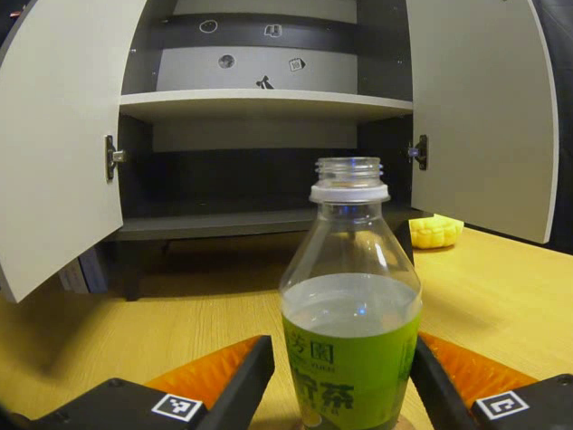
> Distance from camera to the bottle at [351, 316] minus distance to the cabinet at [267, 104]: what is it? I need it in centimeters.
-32
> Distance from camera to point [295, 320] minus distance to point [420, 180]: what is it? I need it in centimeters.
-31
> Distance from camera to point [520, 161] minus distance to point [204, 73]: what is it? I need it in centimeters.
-36
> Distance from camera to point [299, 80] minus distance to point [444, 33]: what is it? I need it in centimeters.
34
